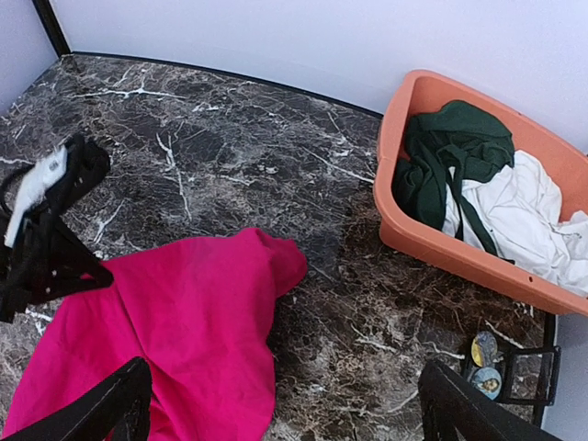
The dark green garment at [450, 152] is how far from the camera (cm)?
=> About 38.1 centimeters
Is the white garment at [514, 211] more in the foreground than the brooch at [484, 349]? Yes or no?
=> No
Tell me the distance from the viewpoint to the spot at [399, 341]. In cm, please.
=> About 32.2 centimeters
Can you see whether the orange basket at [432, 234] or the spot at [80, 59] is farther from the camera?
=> The spot at [80, 59]
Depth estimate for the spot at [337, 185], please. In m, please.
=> About 0.415 meters
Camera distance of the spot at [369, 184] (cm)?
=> About 41.9 centimeters
